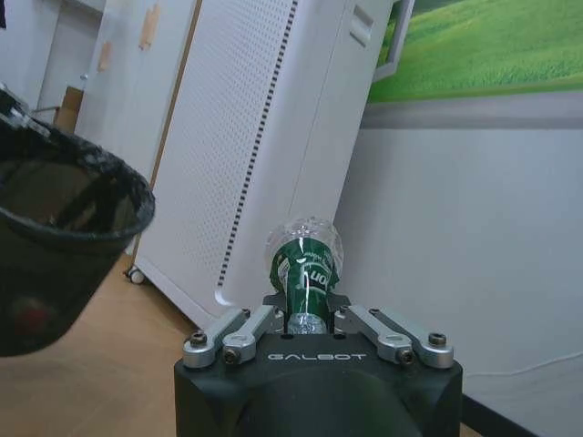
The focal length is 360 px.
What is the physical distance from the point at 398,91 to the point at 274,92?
525 mm

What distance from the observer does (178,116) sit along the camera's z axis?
1.11 m

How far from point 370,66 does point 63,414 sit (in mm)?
959

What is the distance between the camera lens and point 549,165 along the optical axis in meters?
0.78

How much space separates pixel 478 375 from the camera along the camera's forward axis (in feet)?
2.66

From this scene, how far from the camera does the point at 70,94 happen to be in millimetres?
2283

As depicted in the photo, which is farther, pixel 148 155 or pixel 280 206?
pixel 148 155

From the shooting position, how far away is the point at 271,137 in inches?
30.26

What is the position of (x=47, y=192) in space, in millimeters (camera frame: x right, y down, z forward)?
(-357, -43, 531)

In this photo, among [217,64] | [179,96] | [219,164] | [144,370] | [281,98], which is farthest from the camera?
[179,96]

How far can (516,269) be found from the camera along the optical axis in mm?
792

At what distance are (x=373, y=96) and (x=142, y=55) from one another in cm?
97.5

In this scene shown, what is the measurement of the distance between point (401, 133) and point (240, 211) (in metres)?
0.59

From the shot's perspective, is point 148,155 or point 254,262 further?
point 148,155

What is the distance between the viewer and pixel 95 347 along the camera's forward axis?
72.1 centimetres

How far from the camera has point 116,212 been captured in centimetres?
54.8

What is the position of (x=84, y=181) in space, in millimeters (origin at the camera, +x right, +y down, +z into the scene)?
(-308, -60, 541)

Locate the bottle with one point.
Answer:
[303,263]
